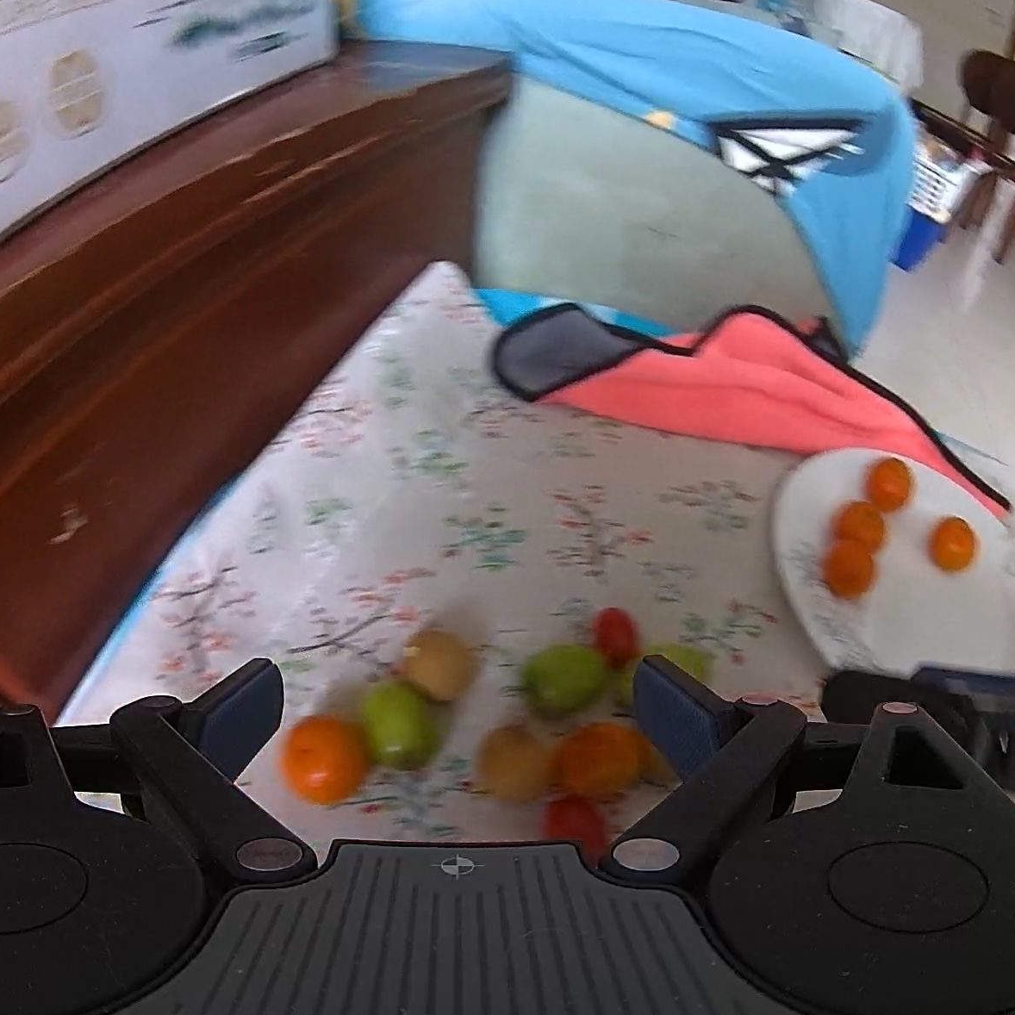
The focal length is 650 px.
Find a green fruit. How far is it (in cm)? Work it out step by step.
Position in the image: (398, 719)
Opposite edges: (364, 733), (434, 717)
Size in pixels = √((434 − 364)² + (733 − 717)²) = 72 px
True size ≈ 2.7 cm
Depth = focal length × true size ÷ size in pixels = 650 × 2.7 ÷ 72 = 24.4 cm
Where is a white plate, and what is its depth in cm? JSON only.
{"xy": [982, 618], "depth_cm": 27.9}
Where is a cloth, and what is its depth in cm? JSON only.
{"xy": [748, 381], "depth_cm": 36.3}
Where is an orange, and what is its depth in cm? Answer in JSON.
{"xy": [326, 750], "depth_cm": 21.5}
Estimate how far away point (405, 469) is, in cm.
34.3
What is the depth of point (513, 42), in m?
0.371
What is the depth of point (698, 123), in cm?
35.3
